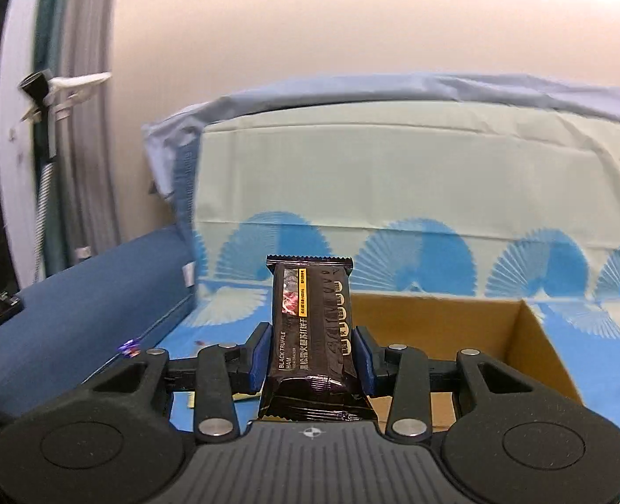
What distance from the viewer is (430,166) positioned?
62.0 cm

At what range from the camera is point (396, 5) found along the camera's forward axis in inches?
25.62

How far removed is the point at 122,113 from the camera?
3.036 ft

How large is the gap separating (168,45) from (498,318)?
3.630 ft

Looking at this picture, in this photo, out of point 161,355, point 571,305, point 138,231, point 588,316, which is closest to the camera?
point 161,355

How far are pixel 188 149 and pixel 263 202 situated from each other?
0.243 m

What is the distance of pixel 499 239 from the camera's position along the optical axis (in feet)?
1.966

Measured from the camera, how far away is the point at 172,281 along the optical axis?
64.0 cm

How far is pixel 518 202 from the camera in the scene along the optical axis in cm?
58.0

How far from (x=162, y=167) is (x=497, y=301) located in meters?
0.798

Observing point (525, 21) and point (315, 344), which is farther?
point (525, 21)

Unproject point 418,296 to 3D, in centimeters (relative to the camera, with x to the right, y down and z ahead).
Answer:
(14.4, 5.9, 41.6)

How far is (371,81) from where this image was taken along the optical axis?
0.652 metres

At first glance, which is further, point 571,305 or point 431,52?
point 431,52

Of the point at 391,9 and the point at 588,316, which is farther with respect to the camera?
the point at 391,9

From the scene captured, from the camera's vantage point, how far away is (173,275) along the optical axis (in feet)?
2.115

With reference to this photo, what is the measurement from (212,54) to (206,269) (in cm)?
61.6

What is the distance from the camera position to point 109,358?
44.9 cm

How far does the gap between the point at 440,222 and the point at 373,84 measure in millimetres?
333

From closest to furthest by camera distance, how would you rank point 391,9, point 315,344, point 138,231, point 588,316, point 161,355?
point 161,355 → point 315,344 → point 588,316 → point 391,9 → point 138,231

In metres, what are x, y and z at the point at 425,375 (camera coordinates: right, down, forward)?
(0.030, 0.032, 0.077)

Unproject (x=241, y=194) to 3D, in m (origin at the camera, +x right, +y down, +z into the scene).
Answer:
(-0.151, -0.128, 0.711)

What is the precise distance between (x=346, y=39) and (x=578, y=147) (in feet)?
2.049
